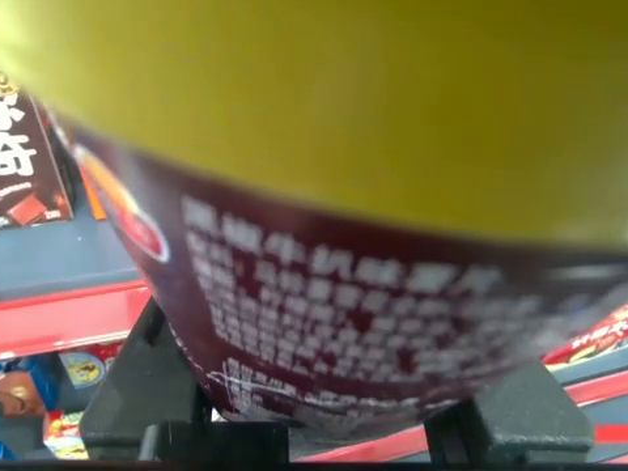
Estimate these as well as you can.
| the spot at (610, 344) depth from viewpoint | 84.6 centimeters. |
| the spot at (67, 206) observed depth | 32.3 centimeters. |
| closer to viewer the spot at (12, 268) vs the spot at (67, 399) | The spot at (12, 268). |
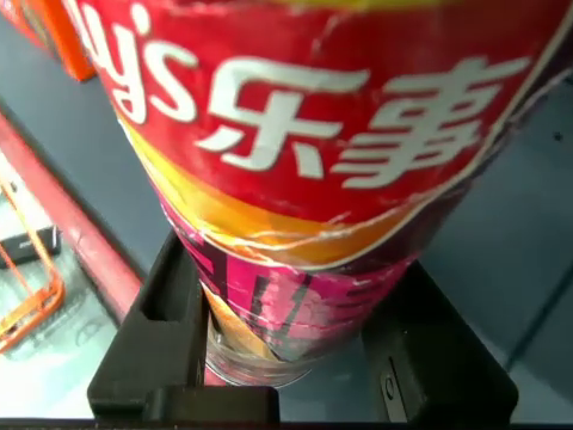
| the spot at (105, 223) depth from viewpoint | 28.9 centimeters. |
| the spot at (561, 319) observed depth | 28.0 centimeters. |
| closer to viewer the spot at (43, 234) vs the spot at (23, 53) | The spot at (23, 53). |
